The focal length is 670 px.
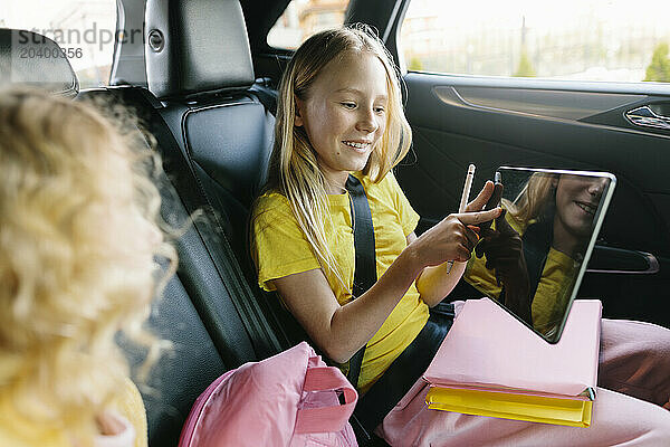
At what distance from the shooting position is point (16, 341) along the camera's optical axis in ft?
1.53

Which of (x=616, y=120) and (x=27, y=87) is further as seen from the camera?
(x=616, y=120)

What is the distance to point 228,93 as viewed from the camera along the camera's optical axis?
1455 millimetres

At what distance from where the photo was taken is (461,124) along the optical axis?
5.96 ft

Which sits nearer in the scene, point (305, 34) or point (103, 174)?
point (103, 174)

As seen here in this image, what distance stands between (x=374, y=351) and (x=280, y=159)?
40 centimetres

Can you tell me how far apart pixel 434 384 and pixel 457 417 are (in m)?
0.06

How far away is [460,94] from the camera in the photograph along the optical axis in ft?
5.98

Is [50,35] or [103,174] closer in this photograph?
[103,174]

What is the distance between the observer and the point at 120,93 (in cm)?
122

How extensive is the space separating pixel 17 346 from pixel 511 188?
0.85 m

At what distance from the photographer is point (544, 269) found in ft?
3.34

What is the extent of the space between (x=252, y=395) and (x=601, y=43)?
1.26m

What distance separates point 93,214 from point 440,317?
1065 mm

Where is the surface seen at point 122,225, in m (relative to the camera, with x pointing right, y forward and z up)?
(-0.17, 0.53, 0.00)

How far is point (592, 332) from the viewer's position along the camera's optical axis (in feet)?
3.93

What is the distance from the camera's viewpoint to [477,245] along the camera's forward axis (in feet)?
3.81

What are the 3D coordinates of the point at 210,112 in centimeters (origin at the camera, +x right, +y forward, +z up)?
(-25, 134, 22)

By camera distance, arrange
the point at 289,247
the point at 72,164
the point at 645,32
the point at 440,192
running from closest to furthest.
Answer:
the point at 72,164, the point at 289,247, the point at 645,32, the point at 440,192

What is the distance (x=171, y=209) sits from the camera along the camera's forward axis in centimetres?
112

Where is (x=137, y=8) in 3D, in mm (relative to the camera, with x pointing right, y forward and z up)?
(-513, 1754, 560)

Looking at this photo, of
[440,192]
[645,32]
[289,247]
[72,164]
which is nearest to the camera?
[72,164]

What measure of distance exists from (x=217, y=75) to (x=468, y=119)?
73 centimetres
